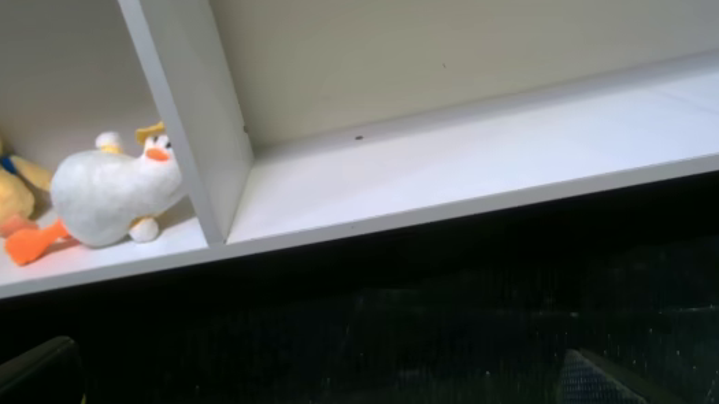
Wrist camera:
Where would you grab the white plush duck, its left or right side, to pull it out toward the nearest side edge of the image? left
If this photo were printed on thin paper and viewed from the back against a light, which side would the white plush duck be on, right or left? right
